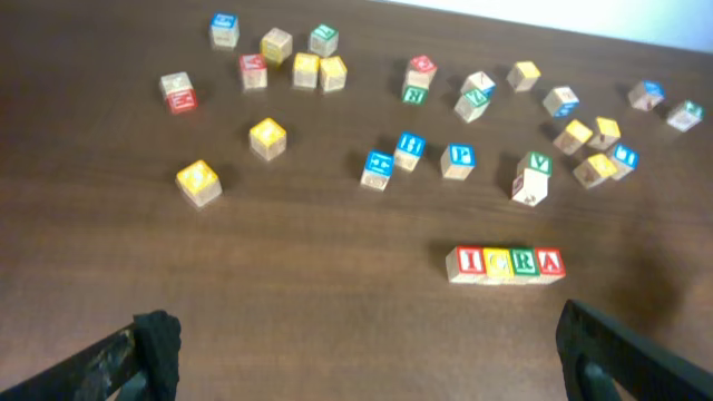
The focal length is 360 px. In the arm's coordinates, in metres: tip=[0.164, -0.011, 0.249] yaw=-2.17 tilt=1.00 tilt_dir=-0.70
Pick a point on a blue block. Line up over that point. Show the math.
Blue block: pixel (412, 144)
Going straight down, the gripper lands at: (306, 389)
Offset right in the picture ≈ 0.105 m
Offset up in the picture ≈ 0.264 m
Picture right, in the arm's axes = (cos(yaw), sin(yaw)) = (cos(-2.17), sin(-2.17)) = (-0.564, -0.826)
Picture up, in the arm's axes = (-sin(yaw), cos(yaw)) = (0.826, -0.564)
Move = offset right × picture right + offset up × picture up = 0.105 × (-0.564, -0.826) + 0.264 × (0.826, -0.564) = (0.159, -0.236) m
Goal = tip + move = (0.164, -0.011) + (0.159, -0.236) = (0.323, -0.247) m
Length of the move = √(0.159² + (-0.236)²) = 0.285 m
Lined up already (within 0.02 m)? 0.285 ≥ 0.02, so no
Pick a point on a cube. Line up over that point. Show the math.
Cube: pixel (269, 135)
Going straight down, the gripper lands at: (306, 389)
Offset right in the picture ≈ -0.064 m
Offset up in the picture ≈ 0.254 m
Picture right, in the arm's axes = (cos(yaw), sin(yaw)) = (cos(-2.17), sin(-2.17)) = (-0.564, -0.826)
Picture up, in the arm's axes = (-sin(yaw), cos(yaw)) = (0.826, -0.564)
Move = offset right × picture right + offset up × picture up = -0.064 × (-0.564, -0.826) + 0.254 × (0.826, -0.564) = (0.246, -0.090) m
Goal = tip + move = (0.164, -0.011) + (0.246, -0.090) = (0.410, -0.101) m
Length of the move = √(0.246² + (-0.090)²) = 0.262 m
Lined up already (within 0.02 m)? 0.262 ≥ 0.02, so no
